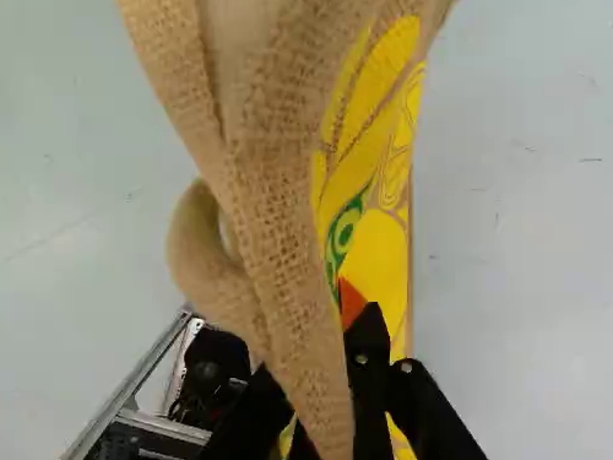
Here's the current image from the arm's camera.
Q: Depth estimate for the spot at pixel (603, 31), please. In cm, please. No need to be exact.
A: about 42cm
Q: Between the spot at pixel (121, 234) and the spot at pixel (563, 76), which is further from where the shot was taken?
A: the spot at pixel (121, 234)
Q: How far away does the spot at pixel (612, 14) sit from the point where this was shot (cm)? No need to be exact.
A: about 41cm
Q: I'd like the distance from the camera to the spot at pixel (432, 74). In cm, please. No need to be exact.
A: about 48cm
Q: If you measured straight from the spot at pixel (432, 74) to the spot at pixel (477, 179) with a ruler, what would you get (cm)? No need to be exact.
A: about 21cm
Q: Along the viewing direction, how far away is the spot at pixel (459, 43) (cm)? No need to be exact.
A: about 46cm
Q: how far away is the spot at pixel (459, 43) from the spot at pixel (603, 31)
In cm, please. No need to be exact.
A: about 24cm
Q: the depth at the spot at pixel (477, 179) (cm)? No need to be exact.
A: about 53cm
